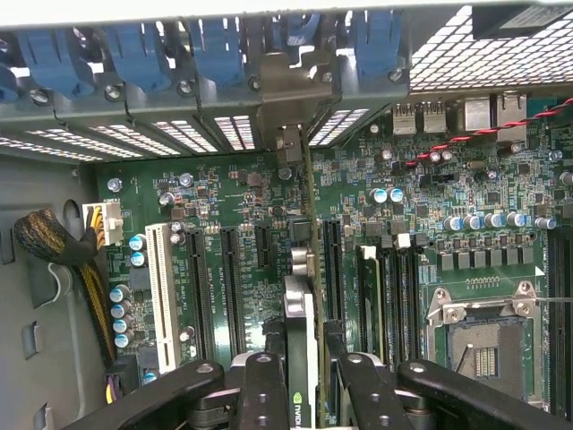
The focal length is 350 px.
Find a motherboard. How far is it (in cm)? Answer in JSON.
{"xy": [434, 262], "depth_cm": 21.9}
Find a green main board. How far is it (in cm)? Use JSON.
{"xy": [346, 172], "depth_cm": 21.3}
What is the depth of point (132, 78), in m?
0.09
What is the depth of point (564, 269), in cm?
22.2
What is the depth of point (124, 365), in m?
0.20
